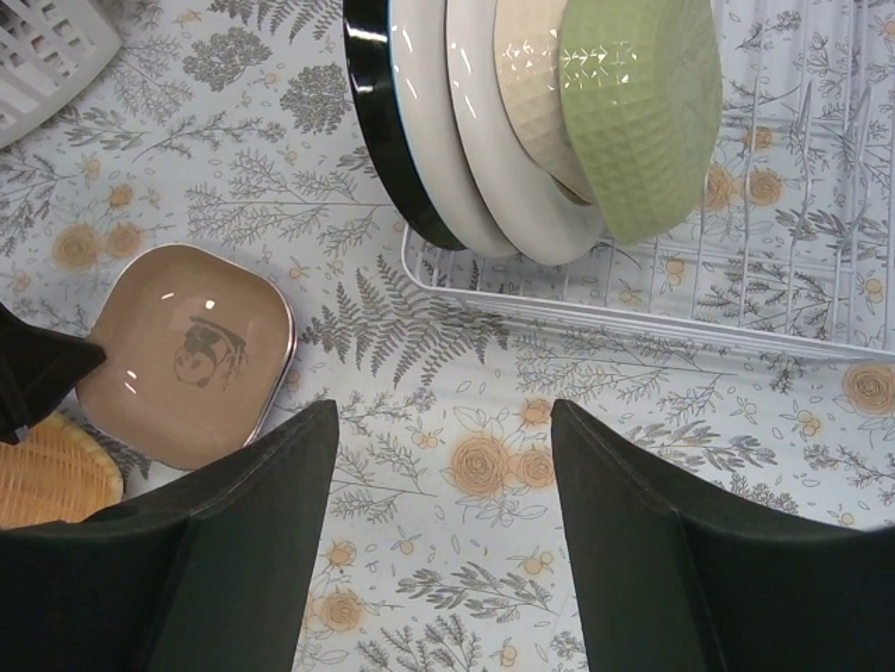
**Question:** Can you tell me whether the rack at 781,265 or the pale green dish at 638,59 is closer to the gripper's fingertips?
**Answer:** the pale green dish

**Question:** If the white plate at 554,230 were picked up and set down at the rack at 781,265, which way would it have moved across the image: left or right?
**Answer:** right

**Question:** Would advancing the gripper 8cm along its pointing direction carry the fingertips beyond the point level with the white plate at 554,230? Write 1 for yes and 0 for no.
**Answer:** 0

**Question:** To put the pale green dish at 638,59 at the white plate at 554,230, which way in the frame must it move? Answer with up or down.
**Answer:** down

